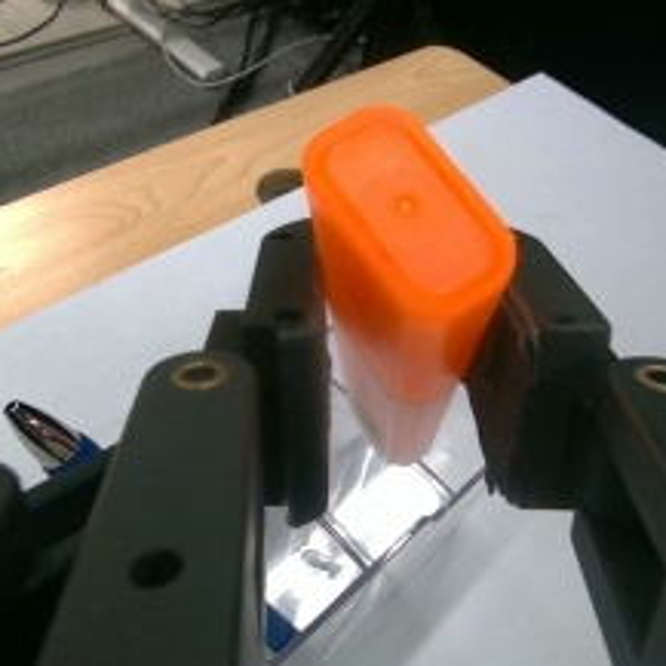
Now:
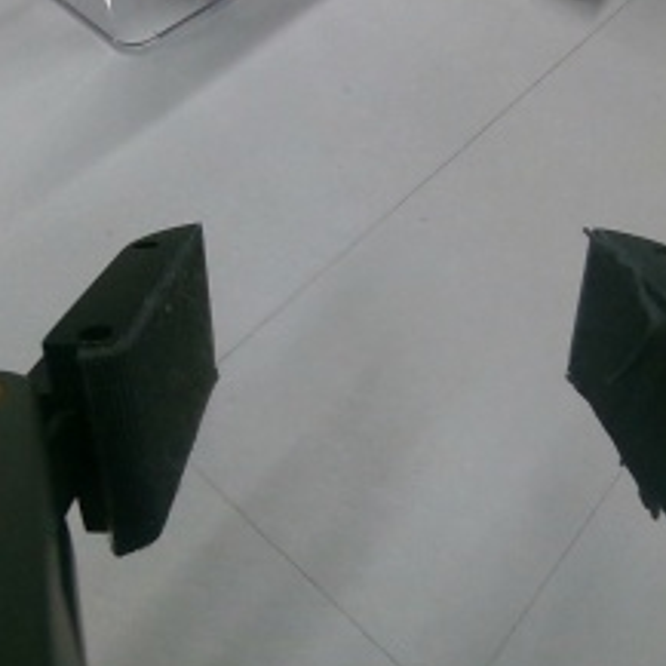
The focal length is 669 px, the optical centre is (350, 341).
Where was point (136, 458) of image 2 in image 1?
on the gripper
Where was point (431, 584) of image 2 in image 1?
out of view
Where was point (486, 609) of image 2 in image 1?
out of view
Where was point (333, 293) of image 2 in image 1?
out of view
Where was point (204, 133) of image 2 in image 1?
out of view
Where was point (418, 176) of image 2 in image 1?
out of view
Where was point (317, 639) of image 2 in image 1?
out of view
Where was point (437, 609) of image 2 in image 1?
out of view
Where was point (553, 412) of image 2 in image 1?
out of view
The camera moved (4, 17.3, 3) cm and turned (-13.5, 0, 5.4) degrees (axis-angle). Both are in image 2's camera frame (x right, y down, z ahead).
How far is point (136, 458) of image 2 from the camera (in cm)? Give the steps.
In image 1: it moves with the camera, so can't triangulate
Estimated depth ≈ 8.2 cm
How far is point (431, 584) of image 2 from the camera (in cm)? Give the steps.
In image 1: out of view, so can't triangulate
Estimated depth ≈ 14.9 cm
